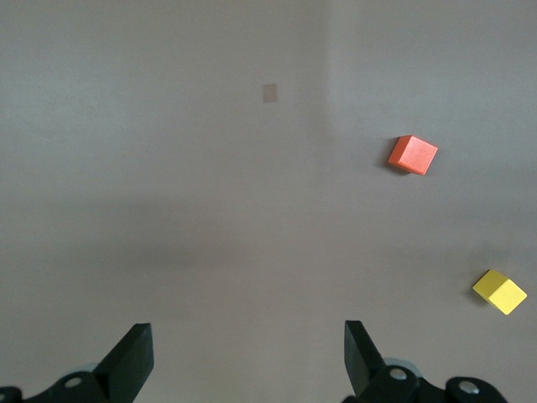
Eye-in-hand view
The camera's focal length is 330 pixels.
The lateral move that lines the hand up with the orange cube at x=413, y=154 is 23.6 cm to the right.
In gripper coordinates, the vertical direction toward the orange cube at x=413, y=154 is up.
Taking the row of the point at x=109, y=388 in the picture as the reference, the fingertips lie above it.
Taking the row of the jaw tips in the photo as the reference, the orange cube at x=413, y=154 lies above it.
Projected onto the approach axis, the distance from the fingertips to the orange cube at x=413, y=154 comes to 36.3 cm.
